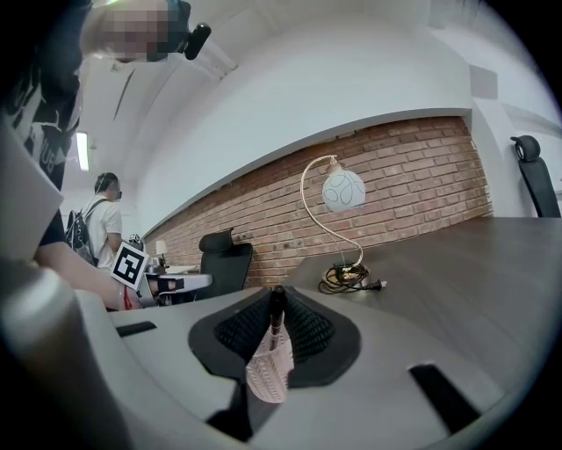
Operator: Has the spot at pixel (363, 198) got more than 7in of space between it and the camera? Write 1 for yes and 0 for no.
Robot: 1
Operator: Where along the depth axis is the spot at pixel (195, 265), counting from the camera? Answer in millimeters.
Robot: 1377mm or so.
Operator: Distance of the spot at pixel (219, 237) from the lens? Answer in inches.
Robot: Roughly 35.6in from the viewpoint.
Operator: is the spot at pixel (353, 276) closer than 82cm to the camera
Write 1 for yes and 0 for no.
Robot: 1
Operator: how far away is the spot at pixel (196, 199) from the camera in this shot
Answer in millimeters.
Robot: Estimated at 1211mm.
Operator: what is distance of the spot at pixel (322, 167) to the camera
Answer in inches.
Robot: About 30.5in.
